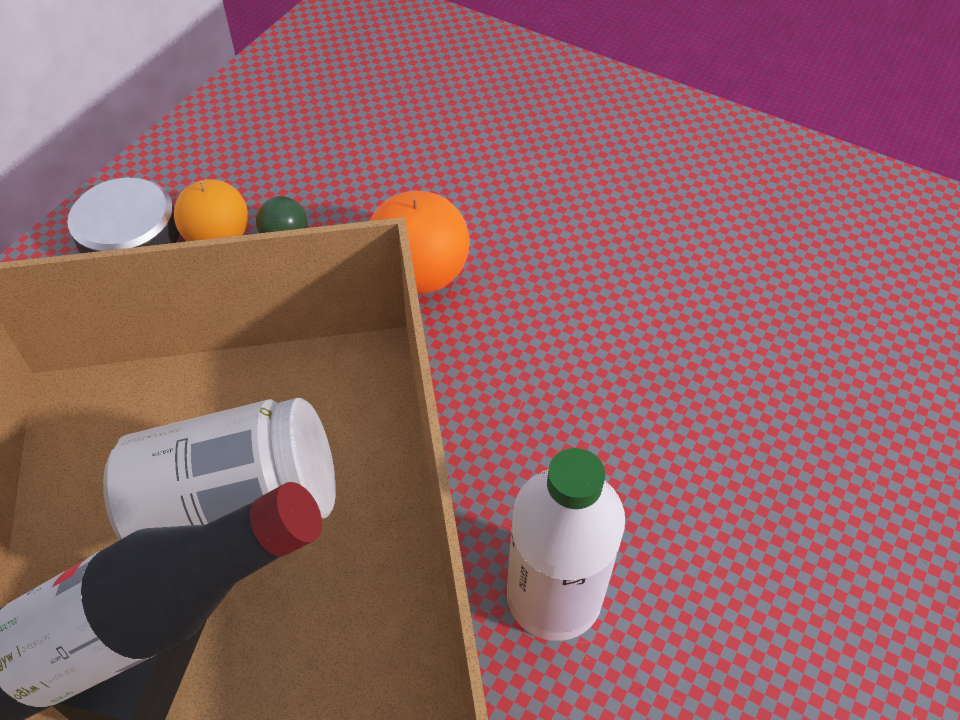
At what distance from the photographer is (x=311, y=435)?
573 millimetres

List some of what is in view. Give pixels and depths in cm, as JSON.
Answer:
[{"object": "bottle", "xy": [139, 598], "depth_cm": 45.0}, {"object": "jar", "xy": [216, 465], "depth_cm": 53.8}]

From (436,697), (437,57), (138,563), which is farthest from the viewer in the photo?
(437,57)

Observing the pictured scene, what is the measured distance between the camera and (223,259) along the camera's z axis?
670mm

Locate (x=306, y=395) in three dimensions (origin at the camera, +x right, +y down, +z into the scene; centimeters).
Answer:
(-13.1, 2.7, 72.5)

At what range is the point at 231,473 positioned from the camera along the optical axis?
536mm

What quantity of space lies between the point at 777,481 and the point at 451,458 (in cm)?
23.6

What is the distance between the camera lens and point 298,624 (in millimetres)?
620

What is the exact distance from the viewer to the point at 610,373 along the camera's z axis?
743 millimetres

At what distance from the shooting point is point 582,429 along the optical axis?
0.713 m

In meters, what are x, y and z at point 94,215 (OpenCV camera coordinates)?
(-0.318, -0.119, 0.790)

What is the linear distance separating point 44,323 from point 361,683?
34.5 centimetres

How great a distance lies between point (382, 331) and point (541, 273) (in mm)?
145

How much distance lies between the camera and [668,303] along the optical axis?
30.91 inches

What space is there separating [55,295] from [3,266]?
0.131 feet

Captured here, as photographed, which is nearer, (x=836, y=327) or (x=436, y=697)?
(x=436, y=697)

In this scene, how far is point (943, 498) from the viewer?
0.681 m

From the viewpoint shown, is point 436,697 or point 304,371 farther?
point 304,371
